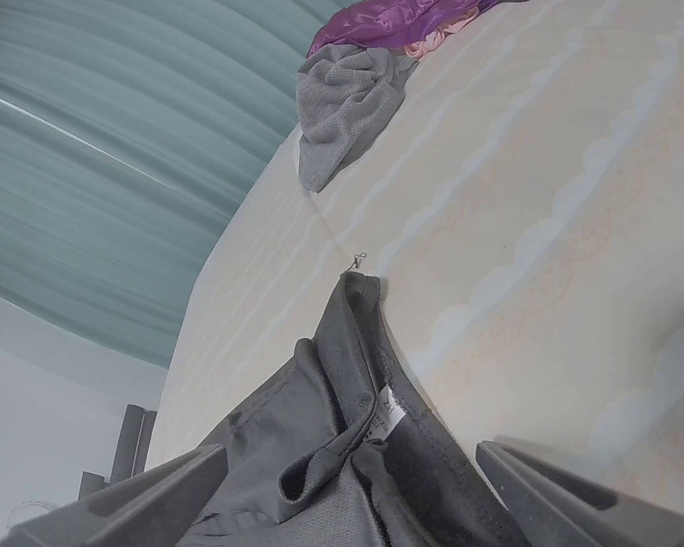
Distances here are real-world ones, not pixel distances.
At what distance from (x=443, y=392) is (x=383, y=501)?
0.177ft

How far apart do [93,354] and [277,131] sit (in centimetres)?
231.5

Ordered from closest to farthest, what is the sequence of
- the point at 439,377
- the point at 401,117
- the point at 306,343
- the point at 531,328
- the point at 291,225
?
the point at 531,328
the point at 439,377
the point at 306,343
the point at 401,117
the point at 291,225

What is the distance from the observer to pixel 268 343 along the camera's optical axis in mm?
272

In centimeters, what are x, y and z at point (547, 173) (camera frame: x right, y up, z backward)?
(10.4, 5.4, -11.8)

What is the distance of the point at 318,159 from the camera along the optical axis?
0.349m

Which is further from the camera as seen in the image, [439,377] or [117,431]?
[117,431]

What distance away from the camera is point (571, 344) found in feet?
0.259

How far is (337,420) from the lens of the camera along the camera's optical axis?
5.35 inches

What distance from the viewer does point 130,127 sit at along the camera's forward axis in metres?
1.199

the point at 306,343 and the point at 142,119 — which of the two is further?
the point at 142,119

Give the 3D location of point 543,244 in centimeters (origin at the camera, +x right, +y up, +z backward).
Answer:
(8.9, 1.6, -10.6)

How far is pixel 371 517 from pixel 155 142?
1.795 metres

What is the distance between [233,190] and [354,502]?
5.606 ft

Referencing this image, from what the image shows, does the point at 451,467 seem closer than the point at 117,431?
Yes

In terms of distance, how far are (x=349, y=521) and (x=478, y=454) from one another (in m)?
0.066

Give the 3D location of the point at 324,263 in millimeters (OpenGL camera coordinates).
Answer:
(-16, 10, -257)

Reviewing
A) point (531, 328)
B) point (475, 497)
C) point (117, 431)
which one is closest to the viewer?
point (475, 497)

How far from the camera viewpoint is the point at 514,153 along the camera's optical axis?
5.54 inches

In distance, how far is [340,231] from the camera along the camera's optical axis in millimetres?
262

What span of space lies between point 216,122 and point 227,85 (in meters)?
0.201

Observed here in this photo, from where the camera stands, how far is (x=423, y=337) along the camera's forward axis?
0.133 meters

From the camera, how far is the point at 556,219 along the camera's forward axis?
10.5 cm
